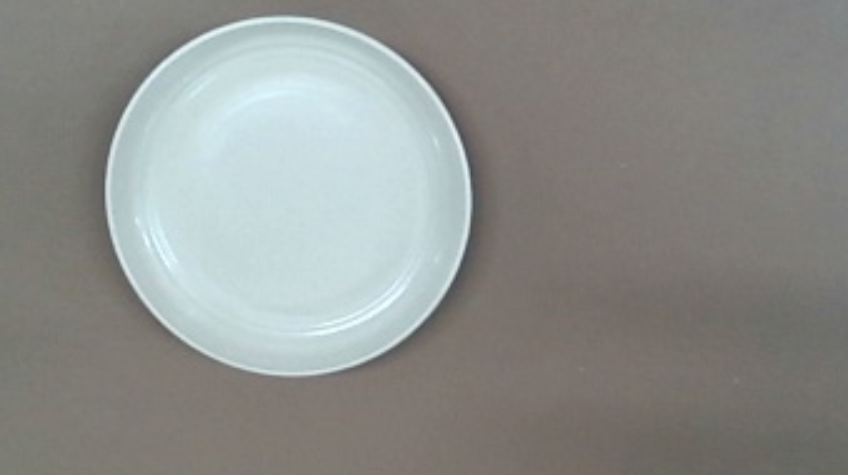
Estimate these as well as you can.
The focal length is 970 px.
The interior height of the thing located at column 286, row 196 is 1.5 centimetres.
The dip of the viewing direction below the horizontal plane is 79°.
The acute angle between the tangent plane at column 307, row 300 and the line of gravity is 89°.
